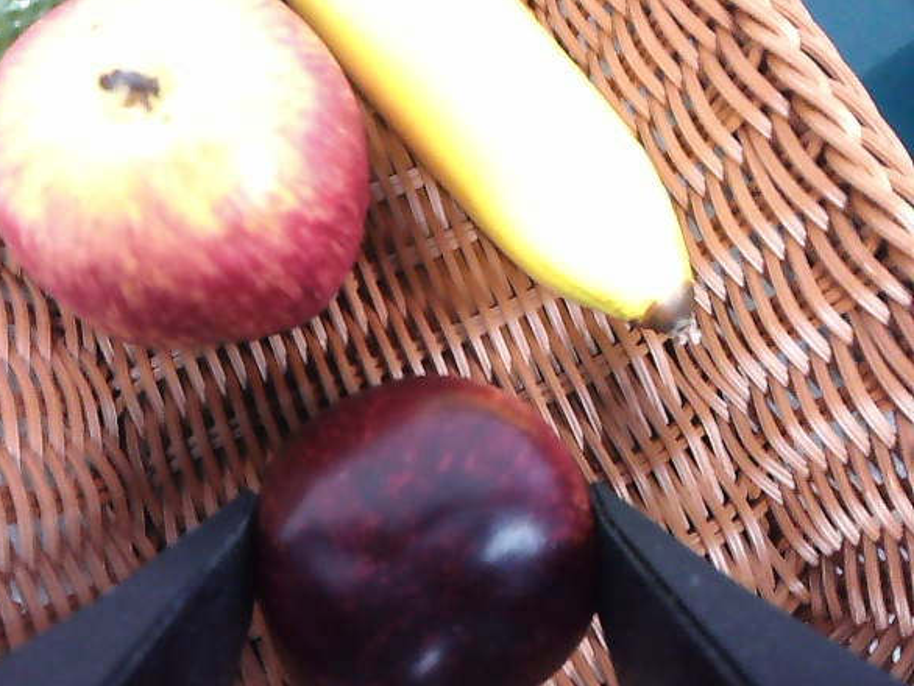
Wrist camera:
the apple @ (172,150) height off gripper centerline, wrist view ... 0.06 meters up
the plum @ (426,540) z-depth ... 0.10 meters
L/R offset to the apple @ (172,150) ... 0.04 meters to the left
